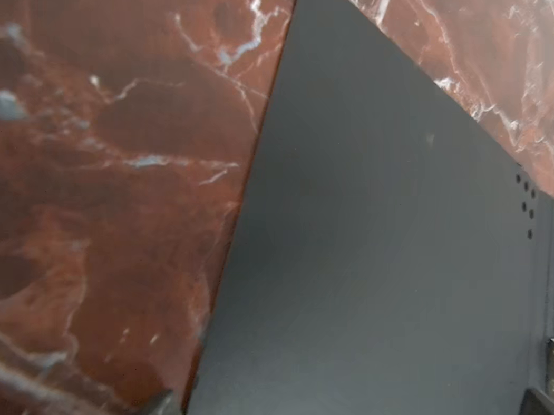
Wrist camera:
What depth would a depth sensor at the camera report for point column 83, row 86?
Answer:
9.9 cm
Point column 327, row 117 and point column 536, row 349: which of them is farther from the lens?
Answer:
point column 536, row 349
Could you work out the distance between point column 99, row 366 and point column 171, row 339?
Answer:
1.6 cm
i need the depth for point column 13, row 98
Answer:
9.3 cm
